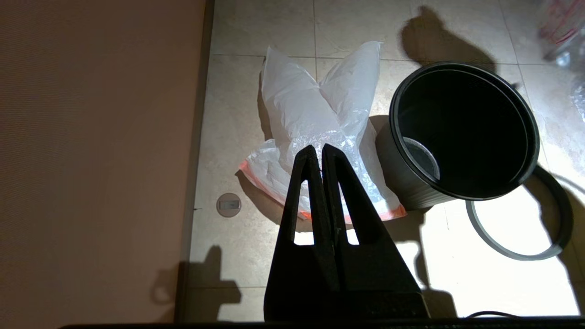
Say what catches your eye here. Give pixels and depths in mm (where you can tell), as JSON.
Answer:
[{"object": "new bag", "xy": [315, 137]}, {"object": "small round floor plate", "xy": [228, 204], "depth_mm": 766}]

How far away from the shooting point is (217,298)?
686mm

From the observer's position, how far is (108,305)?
1.247 ft

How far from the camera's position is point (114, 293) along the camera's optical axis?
0.396 metres

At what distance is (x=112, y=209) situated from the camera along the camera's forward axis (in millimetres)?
387

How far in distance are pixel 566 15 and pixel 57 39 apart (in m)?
1.431

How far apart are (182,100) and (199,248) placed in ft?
1.145

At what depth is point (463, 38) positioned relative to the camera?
3.444 feet

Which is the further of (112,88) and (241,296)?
(241,296)

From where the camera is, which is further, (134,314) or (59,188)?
(134,314)

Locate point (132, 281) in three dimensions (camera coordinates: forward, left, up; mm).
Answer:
(444, 241, -168)

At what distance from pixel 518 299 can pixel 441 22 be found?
0.906 meters

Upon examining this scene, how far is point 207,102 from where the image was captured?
0.868 m

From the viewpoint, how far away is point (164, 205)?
565 mm

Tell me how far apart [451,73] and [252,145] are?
1.647 feet

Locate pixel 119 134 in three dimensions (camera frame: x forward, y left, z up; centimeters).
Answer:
(39.9, 23.4, 4.4)

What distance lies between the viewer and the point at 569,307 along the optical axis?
67.7 cm

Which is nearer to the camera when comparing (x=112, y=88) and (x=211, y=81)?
(x=112, y=88)
